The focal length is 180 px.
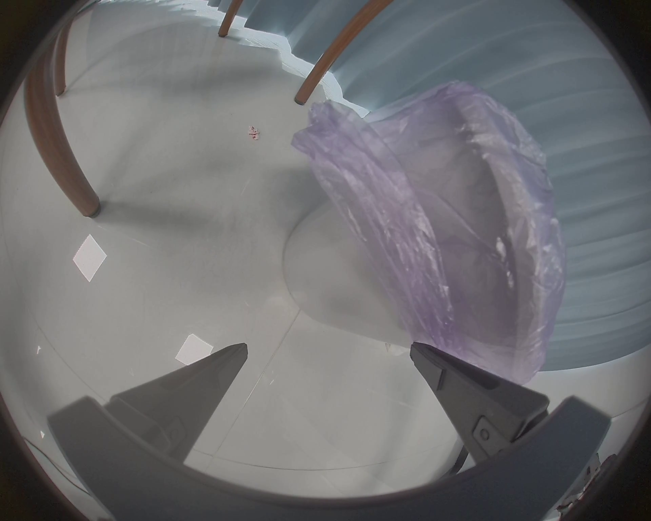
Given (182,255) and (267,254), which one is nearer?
(182,255)

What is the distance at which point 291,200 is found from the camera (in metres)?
0.272

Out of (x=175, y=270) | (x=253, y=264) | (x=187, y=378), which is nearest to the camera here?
(x=187, y=378)

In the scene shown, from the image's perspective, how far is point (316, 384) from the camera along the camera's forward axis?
10.03 inches

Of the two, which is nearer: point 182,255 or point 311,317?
point 182,255

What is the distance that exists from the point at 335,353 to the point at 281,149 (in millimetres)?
372

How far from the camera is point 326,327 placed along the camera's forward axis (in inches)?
11.32

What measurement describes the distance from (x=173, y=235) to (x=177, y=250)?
0.061 ft

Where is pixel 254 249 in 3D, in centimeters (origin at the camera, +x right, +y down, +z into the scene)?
(-9.5, -1.5, 23.0)

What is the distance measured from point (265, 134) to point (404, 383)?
2.058ft

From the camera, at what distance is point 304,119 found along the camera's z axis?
1.042ft

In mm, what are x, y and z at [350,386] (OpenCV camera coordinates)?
(50, 240, 288)

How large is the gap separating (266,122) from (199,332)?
356 mm

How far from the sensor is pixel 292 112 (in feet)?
0.993

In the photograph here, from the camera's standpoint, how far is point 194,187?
0.621ft

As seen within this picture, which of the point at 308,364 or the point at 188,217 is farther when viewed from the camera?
the point at 308,364

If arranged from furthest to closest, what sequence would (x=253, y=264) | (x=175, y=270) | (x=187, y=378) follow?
(x=253, y=264)
(x=175, y=270)
(x=187, y=378)

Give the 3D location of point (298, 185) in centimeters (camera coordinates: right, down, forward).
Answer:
(-4.4, -12.7, 28.4)

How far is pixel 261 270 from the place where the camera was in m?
0.236

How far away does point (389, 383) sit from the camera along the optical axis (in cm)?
34.1

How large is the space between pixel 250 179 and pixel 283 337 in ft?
0.790

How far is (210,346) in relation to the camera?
186 millimetres

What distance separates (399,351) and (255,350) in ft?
1.093
